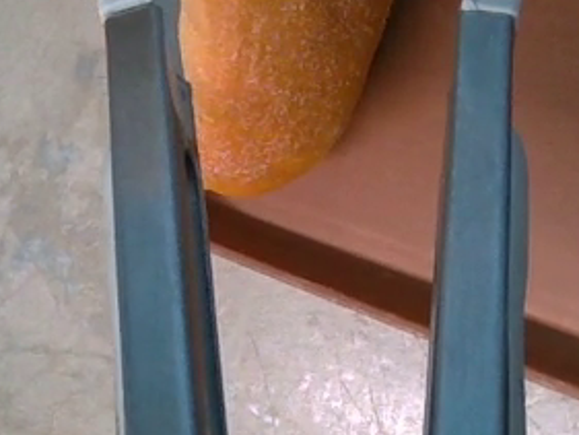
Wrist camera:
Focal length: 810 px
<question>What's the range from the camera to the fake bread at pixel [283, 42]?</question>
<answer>About 6.0 in from the camera.</answer>
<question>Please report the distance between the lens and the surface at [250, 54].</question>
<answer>Close to 6.0 in.</answer>
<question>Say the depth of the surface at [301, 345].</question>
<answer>Close to 8.3 in.</answer>
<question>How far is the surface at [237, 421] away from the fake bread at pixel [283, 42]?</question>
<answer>Just about 4.5 in.</answer>
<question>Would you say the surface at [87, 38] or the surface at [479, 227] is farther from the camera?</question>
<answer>The surface at [87, 38] is further.</answer>
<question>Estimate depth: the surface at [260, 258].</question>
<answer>Depth: 8.0 in.</answer>
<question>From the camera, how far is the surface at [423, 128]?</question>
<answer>Its depth is about 7.3 in.</answer>
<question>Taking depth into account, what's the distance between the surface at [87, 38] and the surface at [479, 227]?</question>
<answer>Roughly 7.3 in in a straight line.</answer>
